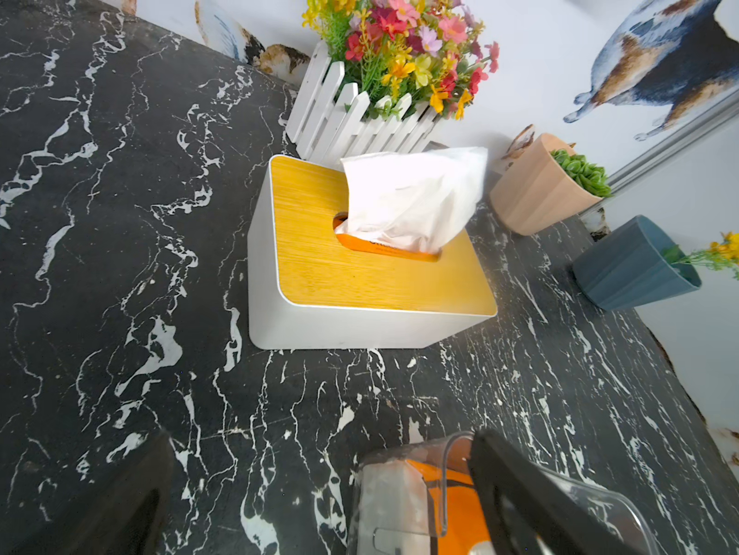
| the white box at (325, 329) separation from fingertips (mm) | 148 |
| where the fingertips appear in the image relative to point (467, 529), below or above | above |
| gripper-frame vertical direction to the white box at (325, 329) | down |
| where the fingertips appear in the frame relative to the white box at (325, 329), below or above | below |
